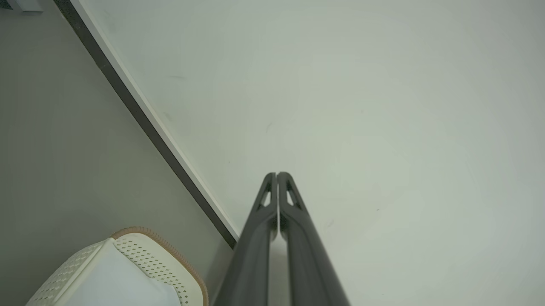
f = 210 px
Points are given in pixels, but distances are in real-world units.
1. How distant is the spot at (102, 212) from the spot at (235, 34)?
20.5 inches
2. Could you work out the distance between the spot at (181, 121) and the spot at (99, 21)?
12.1 inches
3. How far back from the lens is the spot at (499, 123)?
20.2 inches
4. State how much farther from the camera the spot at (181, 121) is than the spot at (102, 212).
5.6 inches
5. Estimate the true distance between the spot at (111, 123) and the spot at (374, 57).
27.2 inches
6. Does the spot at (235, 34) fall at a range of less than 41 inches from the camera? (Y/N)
Y
